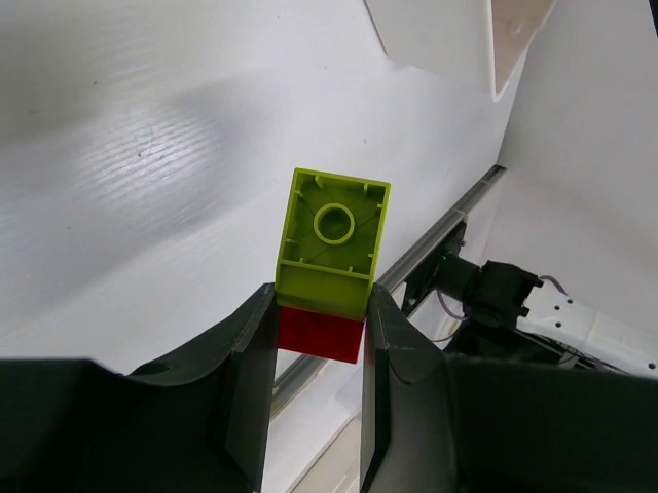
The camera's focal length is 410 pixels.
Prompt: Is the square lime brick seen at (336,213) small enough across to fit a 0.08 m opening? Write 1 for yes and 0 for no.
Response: 1

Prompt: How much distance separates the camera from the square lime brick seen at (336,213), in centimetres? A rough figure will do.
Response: 14 cm

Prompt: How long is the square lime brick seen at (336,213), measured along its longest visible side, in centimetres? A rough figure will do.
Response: 5 cm

